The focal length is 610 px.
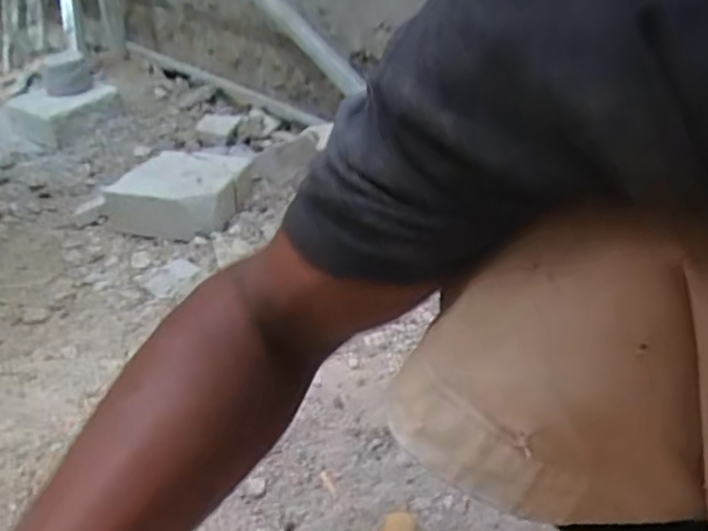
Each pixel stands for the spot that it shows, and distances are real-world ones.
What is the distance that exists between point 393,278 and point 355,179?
0.040 meters

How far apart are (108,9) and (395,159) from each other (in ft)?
7.742

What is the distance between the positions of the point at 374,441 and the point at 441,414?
441mm

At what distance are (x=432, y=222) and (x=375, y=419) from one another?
0.499 meters

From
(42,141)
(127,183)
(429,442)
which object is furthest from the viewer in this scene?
(42,141)

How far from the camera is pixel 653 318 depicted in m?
0.183

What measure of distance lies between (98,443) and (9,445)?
1.429 ft

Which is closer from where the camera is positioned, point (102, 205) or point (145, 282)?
point (145, 282)

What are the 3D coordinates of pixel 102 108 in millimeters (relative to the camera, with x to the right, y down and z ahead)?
(-521, -325, 1254)

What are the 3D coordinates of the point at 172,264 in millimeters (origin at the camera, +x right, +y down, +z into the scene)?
(-257, -2, 859)

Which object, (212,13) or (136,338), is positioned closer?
(136,338)

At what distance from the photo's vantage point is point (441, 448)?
226mm

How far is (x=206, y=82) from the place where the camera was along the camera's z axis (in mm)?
1444

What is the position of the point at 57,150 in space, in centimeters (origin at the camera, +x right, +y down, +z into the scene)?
(-58.8, -22.8, 119.5)

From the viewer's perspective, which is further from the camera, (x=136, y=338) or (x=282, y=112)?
(x=282, y=112)

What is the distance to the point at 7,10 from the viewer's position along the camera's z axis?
169.1 cm

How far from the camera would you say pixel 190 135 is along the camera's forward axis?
4.150 ft

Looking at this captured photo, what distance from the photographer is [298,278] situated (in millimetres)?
268

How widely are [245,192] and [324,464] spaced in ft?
1.741

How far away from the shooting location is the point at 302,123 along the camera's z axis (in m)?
1.277

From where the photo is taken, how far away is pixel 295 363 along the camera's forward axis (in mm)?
308

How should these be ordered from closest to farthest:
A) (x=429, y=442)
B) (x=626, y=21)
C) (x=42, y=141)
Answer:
1. (x=626, y=21)
2. (x=429, y=442)
3. (x=42, y=141)

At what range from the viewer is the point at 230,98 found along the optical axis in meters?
1.426
